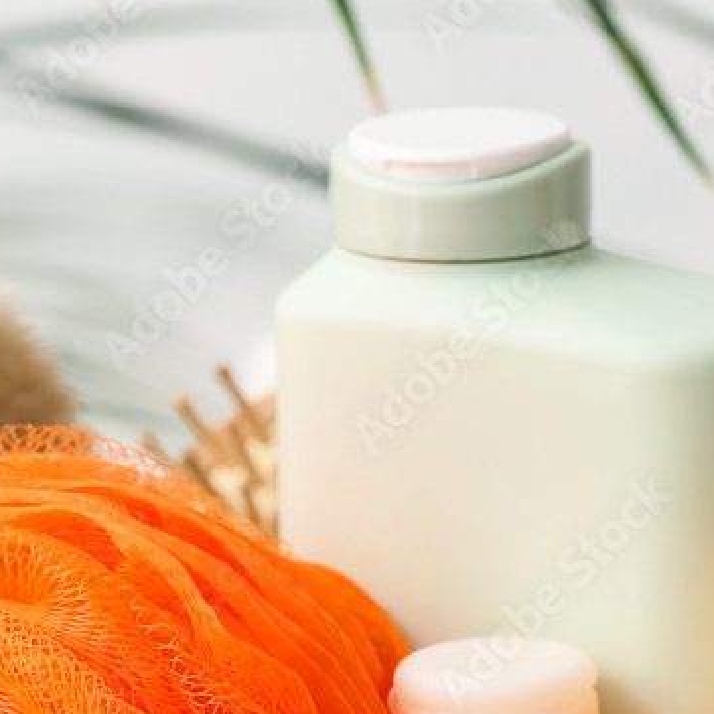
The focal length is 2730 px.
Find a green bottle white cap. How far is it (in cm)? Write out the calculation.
Position in the image: (460, 186)
Edges: (332, 188), (586, 184)
Size in the image = √((586 - 332)² + (188 - 184)²) = 254 px
Actual size ≈ 4.2 cm
Distance = focal length · actual size / size in the image = 2730 · 4.2 / 254 = 45.1 cm
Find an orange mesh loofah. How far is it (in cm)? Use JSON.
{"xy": [68, 713], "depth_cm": 39.1}
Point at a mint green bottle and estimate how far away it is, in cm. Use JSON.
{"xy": [551, 446], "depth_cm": 43.9}
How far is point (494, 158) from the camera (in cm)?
44.2
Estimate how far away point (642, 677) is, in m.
0.44
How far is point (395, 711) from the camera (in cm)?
42.6
